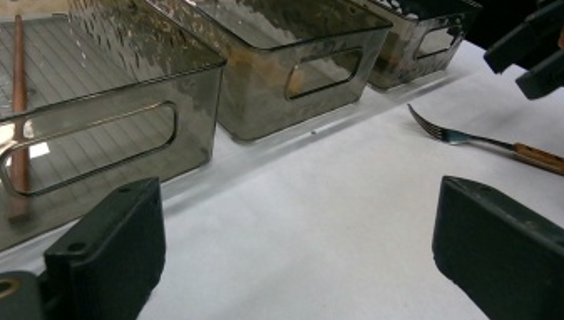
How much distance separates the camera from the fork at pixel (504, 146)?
340 millimetres
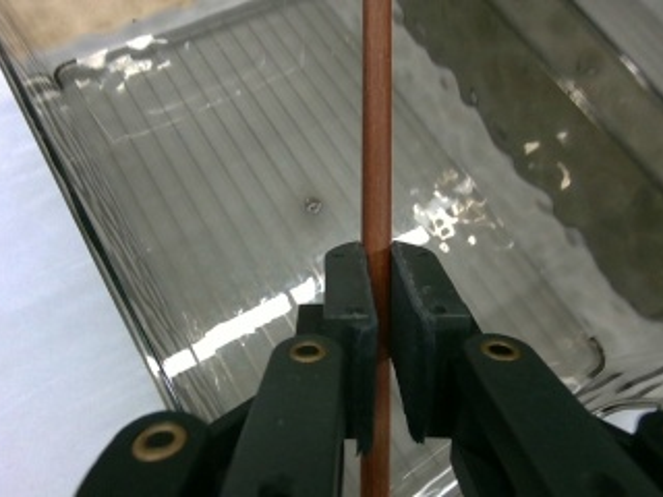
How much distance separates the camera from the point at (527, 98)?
166 millimetres
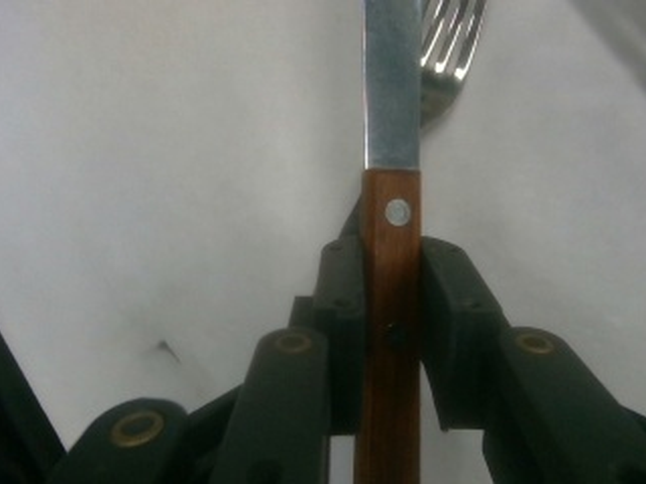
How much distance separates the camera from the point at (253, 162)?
149 millimetres
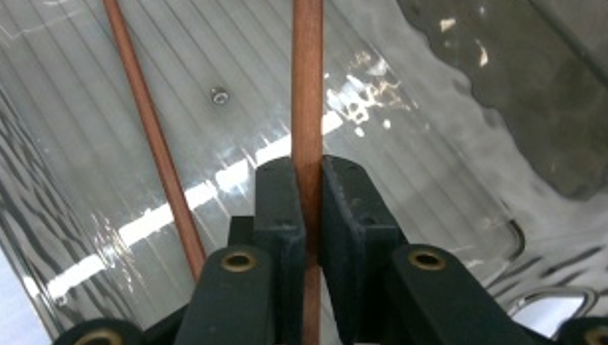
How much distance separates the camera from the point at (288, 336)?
78 millimetres
